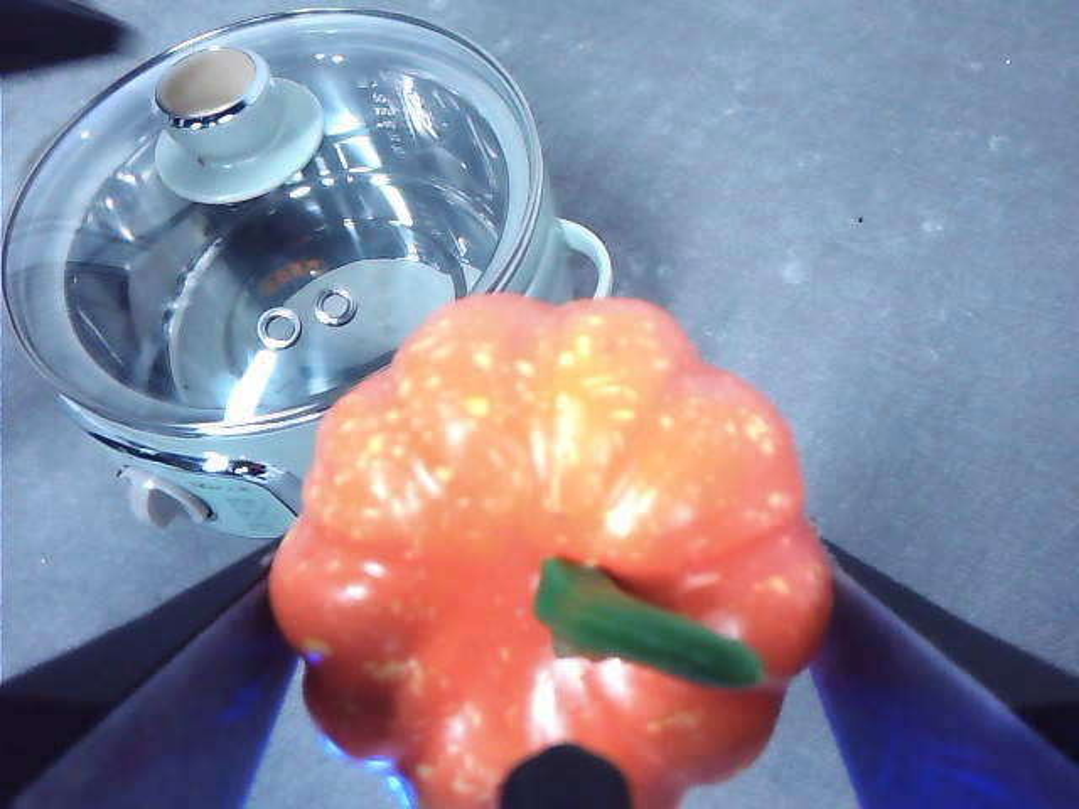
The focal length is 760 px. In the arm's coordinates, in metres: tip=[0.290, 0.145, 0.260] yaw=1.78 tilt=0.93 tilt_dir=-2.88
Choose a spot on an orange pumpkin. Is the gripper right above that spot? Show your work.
Orange pumpkin: pixel (557, 454)
Where the gripper would land: (552, 548)
Offset right in the picture ≈ 0.003 m
Offset up in the picture ≈ -0.004 m
Picture right, in the arm's axes = (cos(yaw), sin(yaw)) = (cos(1.78), sin(1.78)) = (-0.208, 0.978)
Picture up, in the arm's axes = (-sin(yaw), cos(yaw)) = (-0.978, -0.208)
Move = offset right · picture right + offset up · picture up = 0.003 · (-0.208, 0.978) + (-0.004) · (-0.978, -0.208) = (0.003, 0.004) m
Target = tip + move = (0.290, 0.145) + (0.003, 0.004) = (0.293, 0.149) m
Distance to move = √(0.003² + 0.004²) = 0.005 m
Lined up (within 0.02 m)? 0.005 < 0.02, so yes
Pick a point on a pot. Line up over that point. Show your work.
Pot: pixel (186, 482)
Where the gripper would land: (552, 548)
Offset right in the picture ≈ -0.159 m
Offset up in the picture ≈ 0.087 m
Picture right, in the arm's axes = (cos(yaw), sin(yaw)) = (cos(1.78), sin(1.78)) = (-0.208, 0.978)
Picture up, in the arm's axes = (-sin(yaw), cos(yaw)) = (-0.978, -0.208)
Move = offset right · picture right + offset up · picture up = -0.159 · (-0.208, 0.978) + 0.087 · (-0.978, -0.208) = (-0.052, -0.174) m
Target = tip + move = (0.290, 0.145) + (-0.052, -0.174) = (0.238, -0.029) m
Distance to move = √((-0.052)² + (-0.174)²) = 0.182 m
Lined up already (within 0.02 m)? 0.182 ≥ 0.02, so no
